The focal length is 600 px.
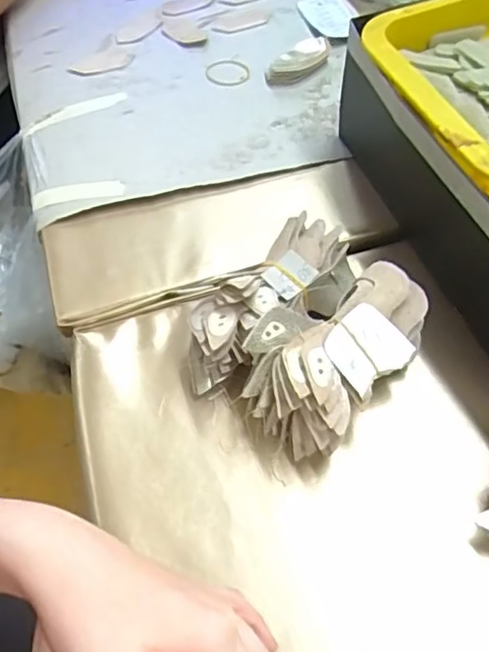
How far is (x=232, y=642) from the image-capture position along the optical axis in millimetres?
262

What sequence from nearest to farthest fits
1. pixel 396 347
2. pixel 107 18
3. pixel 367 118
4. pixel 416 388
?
pixel 396 347, pixel 416 388, pixel 367 118, pixel 107 18

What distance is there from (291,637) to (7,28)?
0.682 metres

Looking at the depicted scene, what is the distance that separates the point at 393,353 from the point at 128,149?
309 millimetres

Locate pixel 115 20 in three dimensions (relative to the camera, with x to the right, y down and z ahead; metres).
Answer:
(-0.145, -0.345, 0.661)

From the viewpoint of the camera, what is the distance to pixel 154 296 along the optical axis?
464mm

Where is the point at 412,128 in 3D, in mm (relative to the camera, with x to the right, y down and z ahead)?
(115, -136, 406)

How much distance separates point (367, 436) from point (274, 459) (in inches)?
2.84

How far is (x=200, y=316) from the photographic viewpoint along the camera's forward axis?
0.409 m

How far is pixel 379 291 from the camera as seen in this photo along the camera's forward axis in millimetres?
391

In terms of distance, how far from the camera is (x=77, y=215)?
1.659 ft

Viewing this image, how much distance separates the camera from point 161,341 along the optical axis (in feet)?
1.480

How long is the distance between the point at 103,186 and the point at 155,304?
12.7 cm

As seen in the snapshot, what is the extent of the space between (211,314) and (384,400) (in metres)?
0.136

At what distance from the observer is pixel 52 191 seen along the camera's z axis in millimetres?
520

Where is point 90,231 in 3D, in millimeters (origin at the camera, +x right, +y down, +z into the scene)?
(-129, -79, 500)

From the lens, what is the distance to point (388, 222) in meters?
0.489

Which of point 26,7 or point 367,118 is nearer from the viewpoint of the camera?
point 367,118

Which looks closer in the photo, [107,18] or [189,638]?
[189,638]

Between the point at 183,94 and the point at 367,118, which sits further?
the point at 183,94

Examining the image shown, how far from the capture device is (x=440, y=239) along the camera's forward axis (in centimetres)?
47.6

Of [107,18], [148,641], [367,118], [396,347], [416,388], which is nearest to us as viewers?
[148,641]

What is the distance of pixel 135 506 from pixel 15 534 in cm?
12.0
